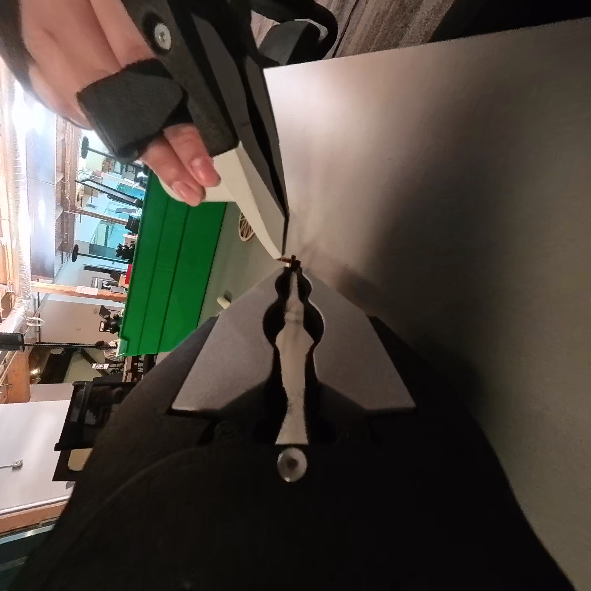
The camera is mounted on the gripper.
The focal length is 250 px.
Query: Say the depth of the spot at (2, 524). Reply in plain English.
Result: The camera is separated from the spot at (2, 524) by 3067 mm.
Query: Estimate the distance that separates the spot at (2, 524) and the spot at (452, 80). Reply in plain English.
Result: A string stretched from the spot at (2, 524) to the spot at (452, 80) would measure 5564 mm.
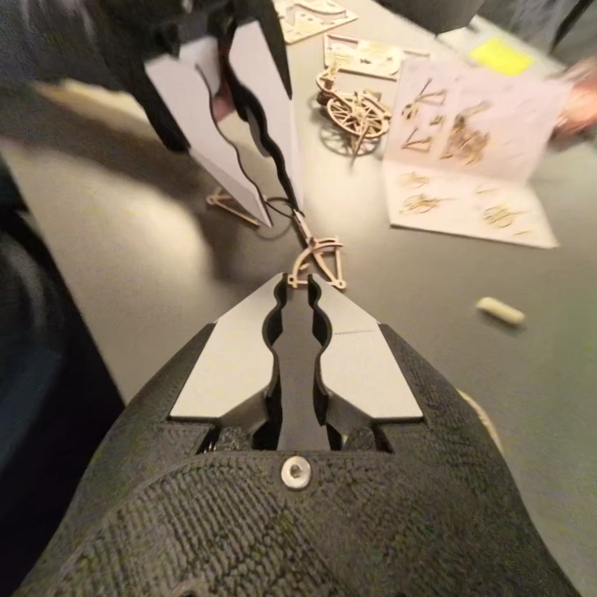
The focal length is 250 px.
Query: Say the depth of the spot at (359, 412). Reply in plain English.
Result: The camera is separated from the spot at (359, 412) by 65 mm.
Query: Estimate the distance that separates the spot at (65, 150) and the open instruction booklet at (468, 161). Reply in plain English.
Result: A string stretched from the spot at (65, 150) to the open instruction booklet at (468, 161) would measure 384 mm.
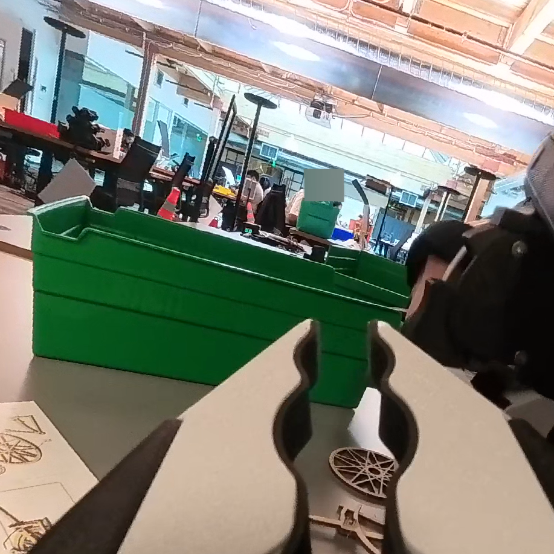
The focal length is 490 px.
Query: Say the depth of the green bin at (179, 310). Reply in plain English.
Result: The camera is separated from the green bin at (179, 310) by 385 mm.
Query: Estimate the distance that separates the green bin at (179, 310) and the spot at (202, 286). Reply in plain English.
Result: A string stretched from the green bin at (179, 310) to the spot at (202, 286) would measure 25 mm.
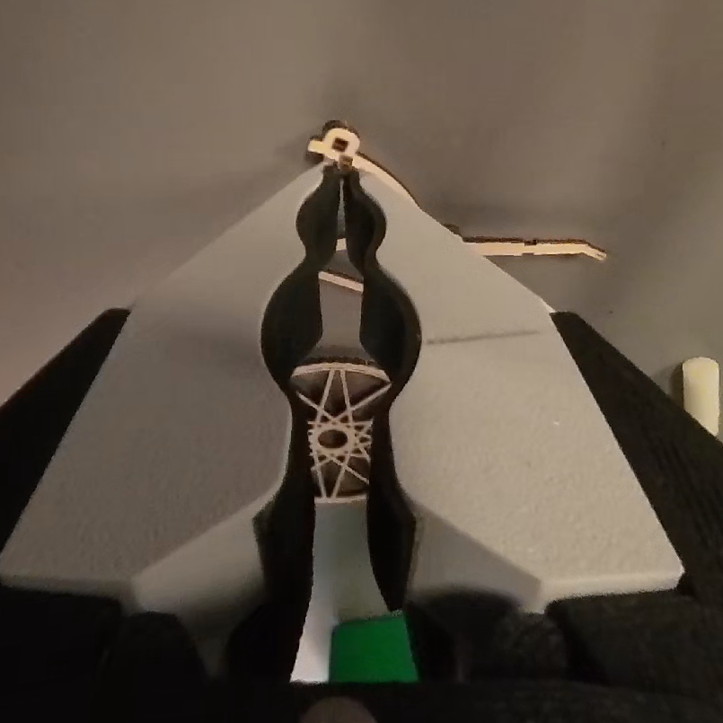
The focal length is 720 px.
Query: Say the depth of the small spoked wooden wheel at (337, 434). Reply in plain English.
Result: The camera is separated from the small spoked wooden wheel at (337, 434) by 235 mm.
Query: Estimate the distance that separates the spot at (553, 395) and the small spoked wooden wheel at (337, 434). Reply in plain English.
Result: A string stretched from the spot at (553, 395) to the small spoked wooden wheel at (337, 434) would measure 153 mm.
